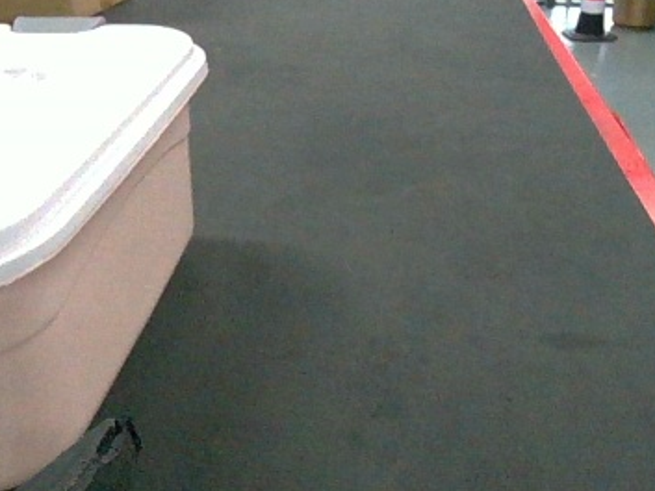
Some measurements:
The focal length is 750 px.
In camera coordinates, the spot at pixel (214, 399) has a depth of forty-three centimetres.
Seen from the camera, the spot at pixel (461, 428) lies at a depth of forty centimetres.
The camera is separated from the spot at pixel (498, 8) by one hundred thirty-four centimetres.
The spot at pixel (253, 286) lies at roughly fifty-three centimetres from the camera.
